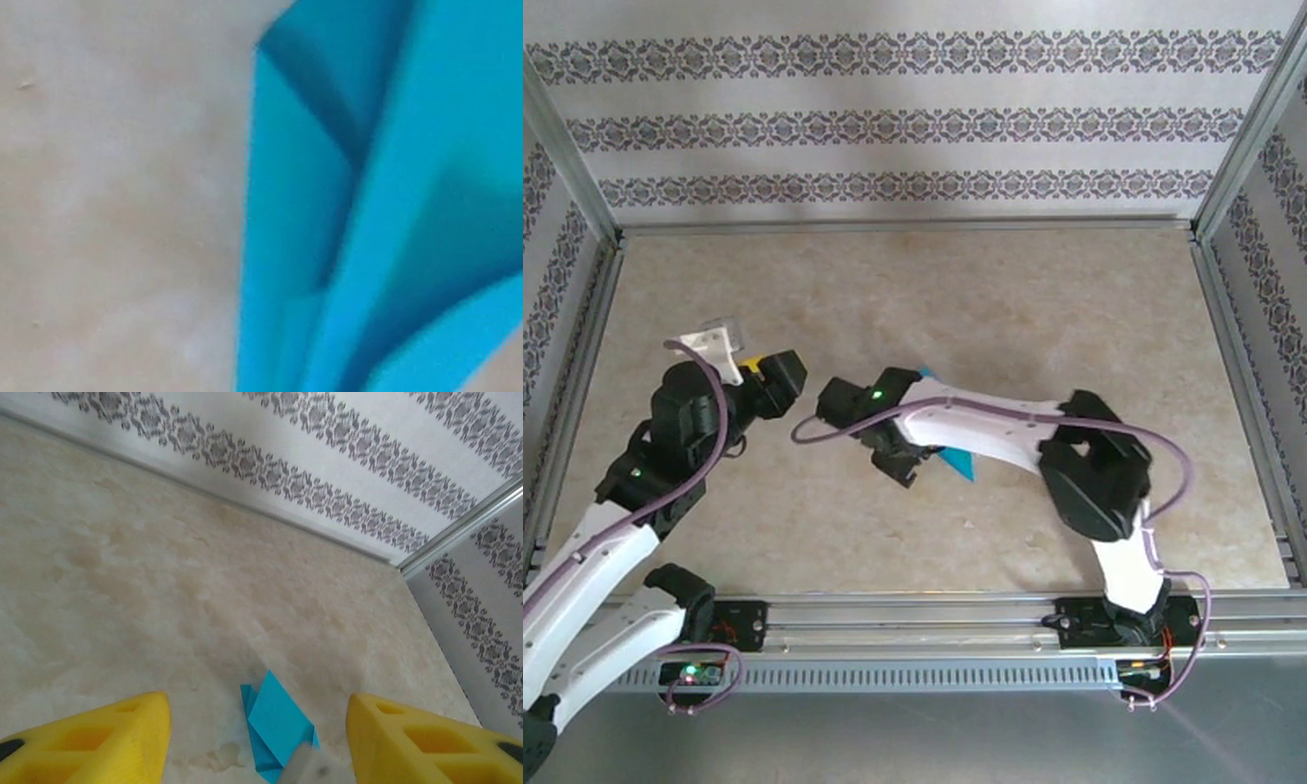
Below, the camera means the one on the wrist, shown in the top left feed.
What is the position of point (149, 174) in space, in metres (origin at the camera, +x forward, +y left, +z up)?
(0.135, 0.020, 0.004)

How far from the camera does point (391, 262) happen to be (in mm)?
154

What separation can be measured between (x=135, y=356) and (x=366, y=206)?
0.053 metres

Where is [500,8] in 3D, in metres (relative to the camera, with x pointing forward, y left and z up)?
(0.149, -0.046, 0.036)

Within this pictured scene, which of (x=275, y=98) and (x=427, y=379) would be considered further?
(x=427, y=379)

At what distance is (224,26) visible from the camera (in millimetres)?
133

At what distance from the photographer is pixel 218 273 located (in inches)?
5.76

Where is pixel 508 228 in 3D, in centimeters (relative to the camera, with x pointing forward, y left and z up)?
(16.7, -5.5, -0.7)

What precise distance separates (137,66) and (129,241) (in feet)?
0.101

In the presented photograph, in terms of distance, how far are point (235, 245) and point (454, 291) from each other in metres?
0.052

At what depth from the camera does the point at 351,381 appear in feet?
0.511

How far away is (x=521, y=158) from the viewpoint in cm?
16.3

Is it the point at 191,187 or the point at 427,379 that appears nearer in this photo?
the point at 191,187

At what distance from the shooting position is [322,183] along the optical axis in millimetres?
147

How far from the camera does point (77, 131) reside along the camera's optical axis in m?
0.127

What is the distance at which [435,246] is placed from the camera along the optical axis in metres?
0.159

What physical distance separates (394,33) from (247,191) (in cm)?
4.0

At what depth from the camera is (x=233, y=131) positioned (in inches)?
5.48

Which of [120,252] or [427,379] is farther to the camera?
[427,379]

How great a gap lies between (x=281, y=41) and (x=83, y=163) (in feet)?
0.134

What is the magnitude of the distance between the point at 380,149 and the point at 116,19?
0.055 m
